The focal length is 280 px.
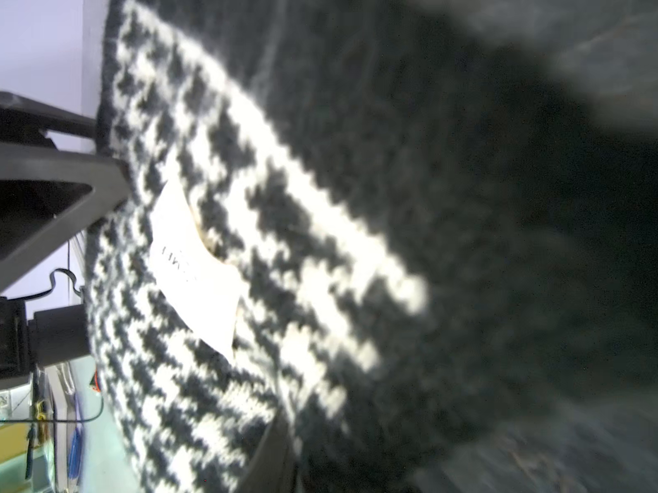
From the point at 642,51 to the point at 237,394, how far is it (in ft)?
0.436

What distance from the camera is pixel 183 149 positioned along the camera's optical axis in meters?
0.101

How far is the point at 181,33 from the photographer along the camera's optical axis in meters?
0.091

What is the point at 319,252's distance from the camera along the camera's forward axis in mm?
77

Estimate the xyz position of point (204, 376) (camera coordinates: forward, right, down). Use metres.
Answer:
(0.115, -0.052, 0.051)

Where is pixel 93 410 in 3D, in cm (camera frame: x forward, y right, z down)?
(43.1, -37.4, 24.3)

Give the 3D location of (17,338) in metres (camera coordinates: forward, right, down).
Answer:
(0.286, -0.331, 0.091)

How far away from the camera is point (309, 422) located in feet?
0.238

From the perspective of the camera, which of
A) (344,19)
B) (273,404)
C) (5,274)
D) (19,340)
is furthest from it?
(19,340)

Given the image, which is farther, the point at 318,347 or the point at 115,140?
the point at 115,140

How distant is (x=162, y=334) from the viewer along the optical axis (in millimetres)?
132

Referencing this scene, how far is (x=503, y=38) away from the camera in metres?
0.059

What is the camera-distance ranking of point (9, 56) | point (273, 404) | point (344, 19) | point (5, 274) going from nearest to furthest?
1. point (344, 19)
2. point (273, 404)
3. point (5, 274)
4. point (9, 56)

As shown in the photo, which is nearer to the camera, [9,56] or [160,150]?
[160,150]

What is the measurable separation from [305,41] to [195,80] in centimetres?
4.6

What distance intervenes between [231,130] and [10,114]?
0.455ft

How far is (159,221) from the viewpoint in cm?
11.9

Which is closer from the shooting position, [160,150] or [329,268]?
[329,268]

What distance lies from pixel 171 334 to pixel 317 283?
90 millimetres

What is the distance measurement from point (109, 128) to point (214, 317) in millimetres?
109

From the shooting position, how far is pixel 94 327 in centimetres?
17.7

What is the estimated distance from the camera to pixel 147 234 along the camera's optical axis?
12.6 cm

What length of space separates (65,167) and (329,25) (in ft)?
0.389
